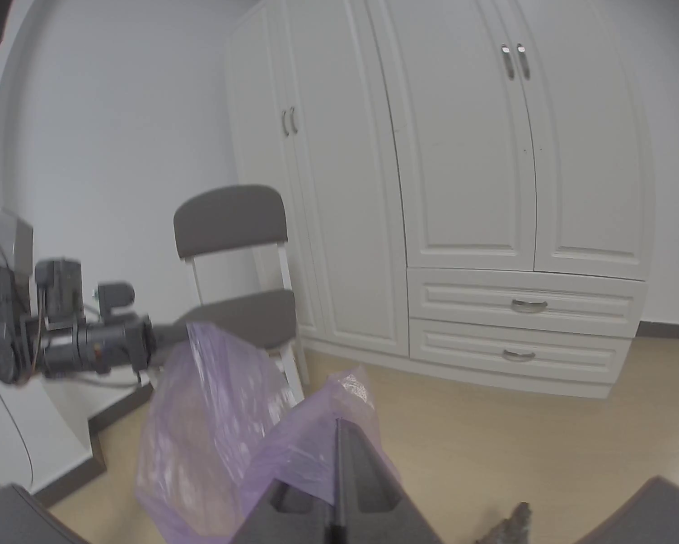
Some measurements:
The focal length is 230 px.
[INFO] deeper object, the point at (489, 135) vs the point at (418, 266): point at (418, 266)
[INFO] the point at (154, 280) depth estimate (cm): 93
[INFO] Euclidean distance the point at (489, 135) to the point at (514, 358) (cm): 69
[INFO] measured depth of the point at (295, 247) (cm): 102
[INFO] est. distance the point at (418, 266) to the point at (396, 136) (cm): 42
[INFO] larger camera distance the point at (396, 136) or the point at (402, 359): point at (402, 359)
[INFO] distance from camera to the point at (514, 358) (cm): 65
[INFO] the point at (295, 247) / the point at (402, 359) distance (cm): 66
